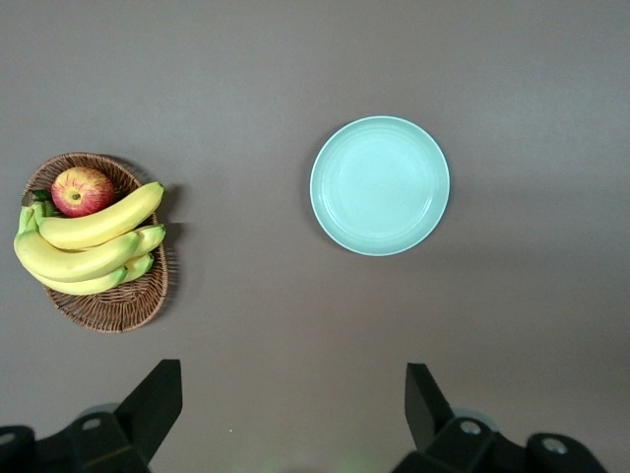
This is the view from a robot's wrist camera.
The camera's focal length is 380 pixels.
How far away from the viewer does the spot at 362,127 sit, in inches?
about 21.2 inches
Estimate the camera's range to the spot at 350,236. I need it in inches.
about 22.6 inches
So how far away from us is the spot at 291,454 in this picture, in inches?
about 26.9 inches
